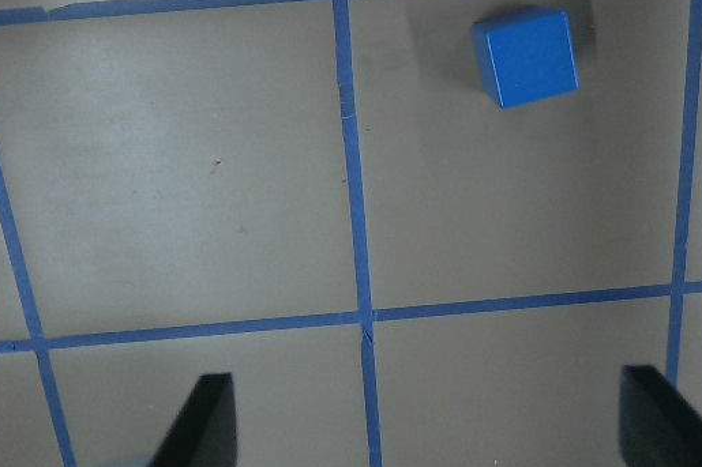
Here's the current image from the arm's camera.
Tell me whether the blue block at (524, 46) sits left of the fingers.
no
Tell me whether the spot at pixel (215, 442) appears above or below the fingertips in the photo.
below
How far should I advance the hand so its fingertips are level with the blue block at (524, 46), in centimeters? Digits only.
22.8
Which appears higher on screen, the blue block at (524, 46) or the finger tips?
the blue block at (524, 46)
